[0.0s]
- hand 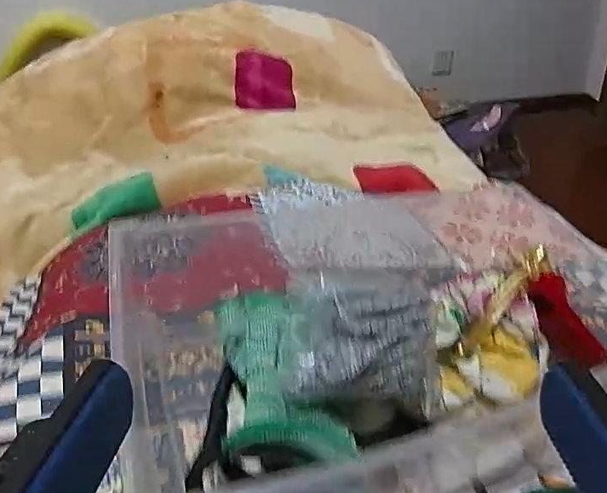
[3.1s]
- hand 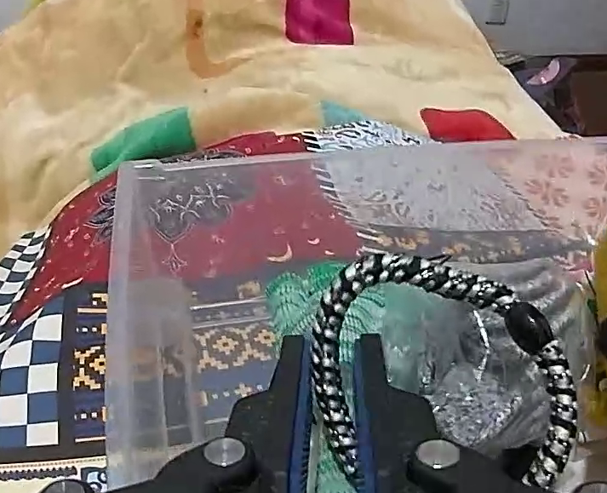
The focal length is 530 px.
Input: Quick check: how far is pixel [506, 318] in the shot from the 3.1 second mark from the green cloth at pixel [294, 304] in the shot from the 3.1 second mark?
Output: approx. 2.8 inches
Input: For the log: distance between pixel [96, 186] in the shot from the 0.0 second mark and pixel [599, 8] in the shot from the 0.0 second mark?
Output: approx. 88.0 inches
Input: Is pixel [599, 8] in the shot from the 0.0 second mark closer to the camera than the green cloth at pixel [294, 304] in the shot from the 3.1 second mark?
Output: no
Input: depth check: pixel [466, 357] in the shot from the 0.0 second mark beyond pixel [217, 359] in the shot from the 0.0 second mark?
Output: no
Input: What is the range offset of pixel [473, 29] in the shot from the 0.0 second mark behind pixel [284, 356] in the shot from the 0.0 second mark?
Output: approx. 59.8 inches
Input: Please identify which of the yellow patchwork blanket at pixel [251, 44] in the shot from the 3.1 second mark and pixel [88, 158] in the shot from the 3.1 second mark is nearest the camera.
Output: pixel [88, 158] in the shot from the 3.1 second mark
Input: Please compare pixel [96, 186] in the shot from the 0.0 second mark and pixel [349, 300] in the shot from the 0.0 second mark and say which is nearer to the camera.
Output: pixel [349, 300] in the shot from the 0.0 second mark
